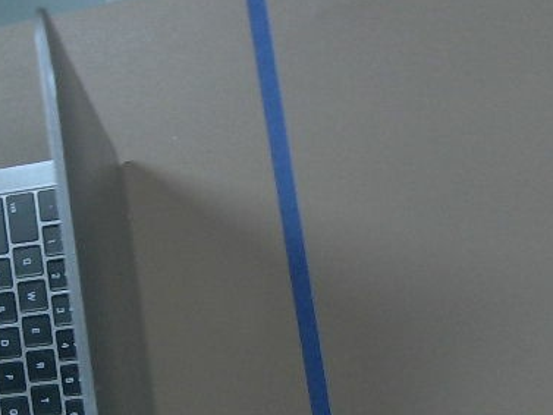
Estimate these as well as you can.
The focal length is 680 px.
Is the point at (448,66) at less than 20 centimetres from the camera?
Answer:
no
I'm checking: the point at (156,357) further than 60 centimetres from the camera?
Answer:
no
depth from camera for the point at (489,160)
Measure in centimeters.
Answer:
roughly 33.5 centimetres
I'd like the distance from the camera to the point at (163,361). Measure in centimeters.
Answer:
roughly 35.6 centimetres
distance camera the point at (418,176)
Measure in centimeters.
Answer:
roughly 34.0 centimetres
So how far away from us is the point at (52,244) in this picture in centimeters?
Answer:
roughly 36.5 centimetres
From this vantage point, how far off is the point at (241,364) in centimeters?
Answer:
roughly 34.9 centimetres
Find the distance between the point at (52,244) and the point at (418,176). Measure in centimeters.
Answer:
roughly 19.6 centimetres
